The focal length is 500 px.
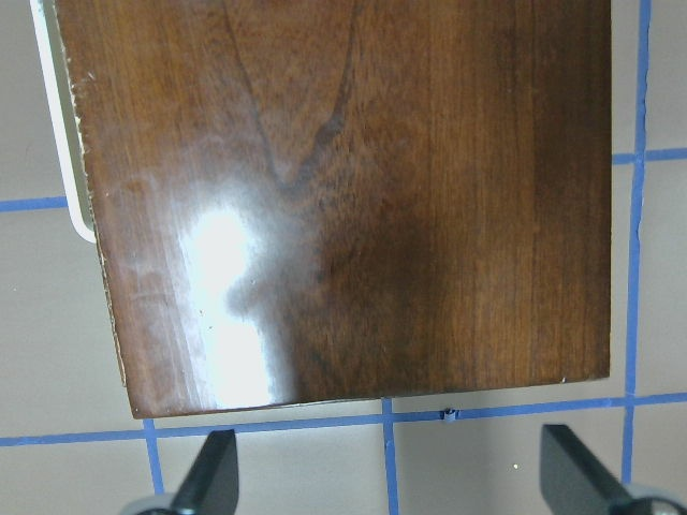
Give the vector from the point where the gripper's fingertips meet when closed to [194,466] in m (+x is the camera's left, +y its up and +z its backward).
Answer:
(0.050, 0.006, 0.037)

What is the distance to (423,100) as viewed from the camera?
237mm

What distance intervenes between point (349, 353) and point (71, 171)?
200 mm

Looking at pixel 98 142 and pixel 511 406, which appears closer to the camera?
pixel 98 142

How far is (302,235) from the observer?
250mm

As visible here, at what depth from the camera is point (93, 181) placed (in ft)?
0.803

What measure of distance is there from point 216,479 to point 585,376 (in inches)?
8.37

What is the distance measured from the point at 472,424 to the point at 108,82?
0.436m

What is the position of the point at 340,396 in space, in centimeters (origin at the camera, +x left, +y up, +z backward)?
(0.3, -7.3, -26.6)

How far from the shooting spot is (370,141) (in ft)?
0.789

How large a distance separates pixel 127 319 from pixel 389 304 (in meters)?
0.136

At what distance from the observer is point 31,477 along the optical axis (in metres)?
0.515

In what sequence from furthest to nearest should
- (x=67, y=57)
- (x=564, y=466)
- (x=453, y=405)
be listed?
1. (x=453, y=405)
2. (x=67, y=57)
3. (x=564, y=466)

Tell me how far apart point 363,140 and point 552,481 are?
0.541 ft

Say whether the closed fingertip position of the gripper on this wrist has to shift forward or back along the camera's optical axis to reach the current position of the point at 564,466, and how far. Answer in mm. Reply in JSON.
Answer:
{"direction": "back", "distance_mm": 31}

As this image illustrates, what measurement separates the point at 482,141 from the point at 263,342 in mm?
150

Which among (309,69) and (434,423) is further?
(434,423)

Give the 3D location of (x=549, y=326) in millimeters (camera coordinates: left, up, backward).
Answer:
(-105, -35, -258)

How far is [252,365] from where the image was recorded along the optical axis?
263 millimetres

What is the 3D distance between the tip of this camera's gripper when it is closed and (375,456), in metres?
0.376

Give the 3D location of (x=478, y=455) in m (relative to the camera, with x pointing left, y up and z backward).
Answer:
(-0.134, -0.200, -0.507)

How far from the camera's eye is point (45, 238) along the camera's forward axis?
467mm

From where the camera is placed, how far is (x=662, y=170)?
1.485 feet

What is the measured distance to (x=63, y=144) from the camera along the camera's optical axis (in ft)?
0.973

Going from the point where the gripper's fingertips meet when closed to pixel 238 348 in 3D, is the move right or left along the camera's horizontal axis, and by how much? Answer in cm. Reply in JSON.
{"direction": "left", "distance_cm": 6.9}

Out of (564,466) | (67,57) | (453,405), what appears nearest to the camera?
(564,466)

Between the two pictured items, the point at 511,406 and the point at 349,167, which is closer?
the point at 349,167
